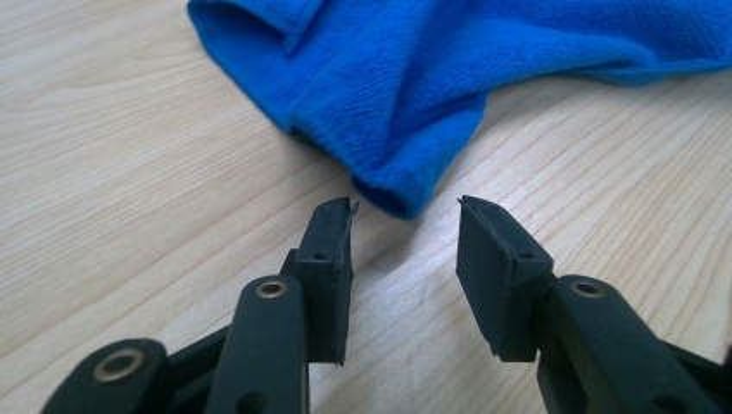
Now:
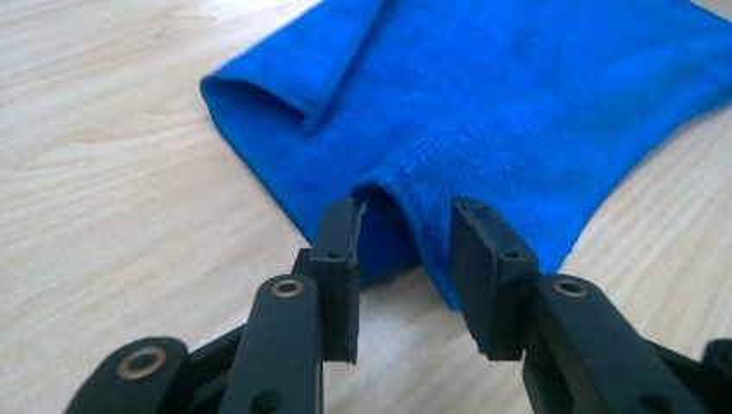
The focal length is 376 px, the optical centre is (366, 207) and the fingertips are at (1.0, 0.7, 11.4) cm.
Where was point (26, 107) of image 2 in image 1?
[23, 58]
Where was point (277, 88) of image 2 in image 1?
[257, 10]
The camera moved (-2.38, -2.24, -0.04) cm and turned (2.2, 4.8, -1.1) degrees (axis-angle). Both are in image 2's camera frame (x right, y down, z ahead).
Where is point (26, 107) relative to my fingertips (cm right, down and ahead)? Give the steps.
Match in image 1: (23, 58)
Lens distortion: small
Corrected for the turn = (23, 58) rotated by (-2.2, -4.8, 1.1) degrees = (-30, 55)
Shift in x = -30 - 26 = -56 px
Pixels from centre = -30 - 366 = -396 px
Depth = (focal length × move right - pixels from centre × move ahead) / shift = (376 × (-2.38) - (-396) × (-0.04)) / (-56) = (-894.88 - 15.84) / (-56) = -910.72 / (-56) = 16.3 cm
Right of the camera ≈ -14.9 cm
Down from the camera ≈ -4.4 cm
From the fingertips = (right, down, depth) - fingertips = (-14.9, -4.4, 16.3) - (1.0, 0.7, 11.4) = (-15.9, -5.1, 4.9) cm
Between the fingers? no
